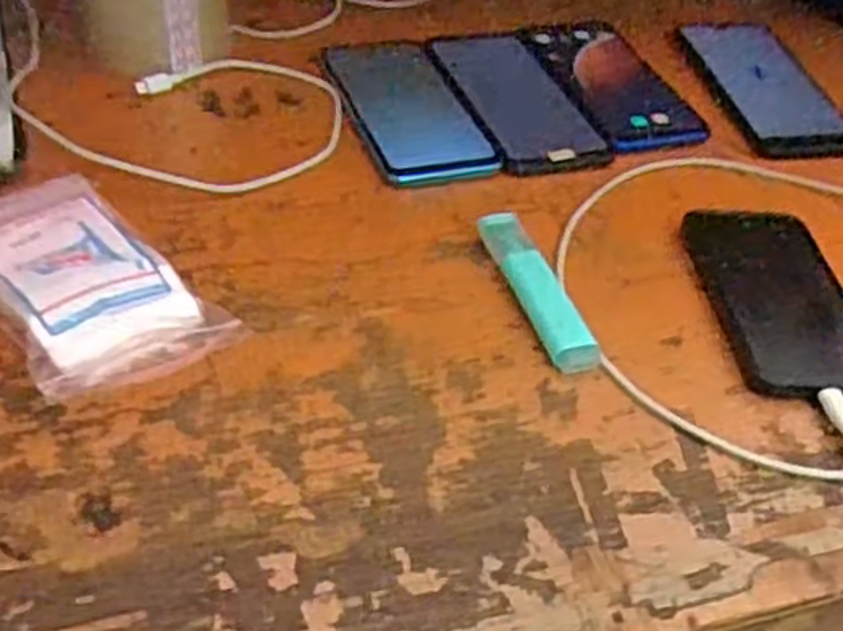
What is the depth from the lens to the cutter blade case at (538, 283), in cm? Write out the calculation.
Edge pixels: (490, 214), (585, 371)
Physical span parallel to the image plane: about 9.5 cm
Span in the image = sqrt((585 - 490)^2 + (371 - 214)^2) = 184 px
Focal length: about 990 px
Distance = focal length * physical span / span in the image = 990 * 9.5 / 184 = 51.1 cm
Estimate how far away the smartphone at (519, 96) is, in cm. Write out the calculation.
Edge pixels: (429, 44), (611, 158)
Physical span parallel to the image plane: about 14.4 cm
Span in the image = sqrt((611 - 429)^2 + (158 - 44)^2) = 215 px
Distance = focal length * physical span / span in the image = 990 * 14.4 / 215 = 66.3 cm
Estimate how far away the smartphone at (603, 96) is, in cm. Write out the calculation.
Edge pixels: (521, 32), (708, 137)
Physical span parallel to the image plane: about 14.8 cm
Span in the image = sqrt((708 - 521)^2 + (137 - 32)^2) = 214 px
Distance = focal length * physical span / span in the image = 990 * 14.8 / 214 = 68.5 cm
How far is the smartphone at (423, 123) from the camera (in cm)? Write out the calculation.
Edge pixels: (323, 53), (499, 169)
Physical span parallel to the image plane: about 13.8 cm
Span in the image = sqrt((499 - 323)^2 + (169 - 53)^2) = 211 px
Distance = focal length * physical span / span in the image = 990 * 13.8 / 211 = 64.7 cm
